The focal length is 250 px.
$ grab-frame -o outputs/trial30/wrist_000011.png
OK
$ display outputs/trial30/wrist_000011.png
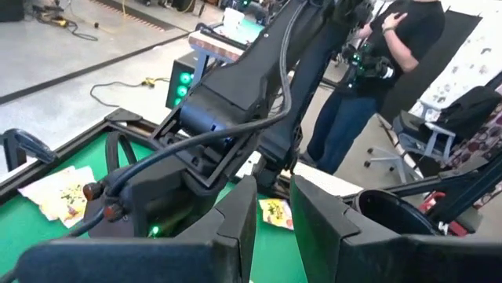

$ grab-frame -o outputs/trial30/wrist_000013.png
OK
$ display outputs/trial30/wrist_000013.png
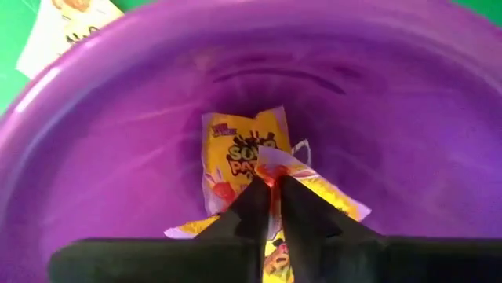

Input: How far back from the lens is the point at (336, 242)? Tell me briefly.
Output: Approximately 0.05 m.
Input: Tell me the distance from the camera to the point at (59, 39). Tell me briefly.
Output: Approximately 0.16 m.
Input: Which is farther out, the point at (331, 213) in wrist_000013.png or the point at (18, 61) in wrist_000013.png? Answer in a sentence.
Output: The point at (18, 61) in wrist_000013.png is farther.
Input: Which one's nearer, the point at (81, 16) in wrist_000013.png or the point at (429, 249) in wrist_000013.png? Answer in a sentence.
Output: The point at (429, 249) in wrist_000013.png is the nearer one.
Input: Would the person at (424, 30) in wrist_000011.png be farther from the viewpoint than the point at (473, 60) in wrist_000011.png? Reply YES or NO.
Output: NO
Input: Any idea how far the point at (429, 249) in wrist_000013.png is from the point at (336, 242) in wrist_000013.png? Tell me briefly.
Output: Roughly 0.02 m in a straight line.
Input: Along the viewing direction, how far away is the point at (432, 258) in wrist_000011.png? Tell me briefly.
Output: Estimated at 0.04 m.
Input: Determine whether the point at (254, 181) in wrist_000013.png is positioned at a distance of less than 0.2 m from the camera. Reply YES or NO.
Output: YES
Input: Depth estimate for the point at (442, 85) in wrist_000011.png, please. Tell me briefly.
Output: Estimated at 2.87 m.
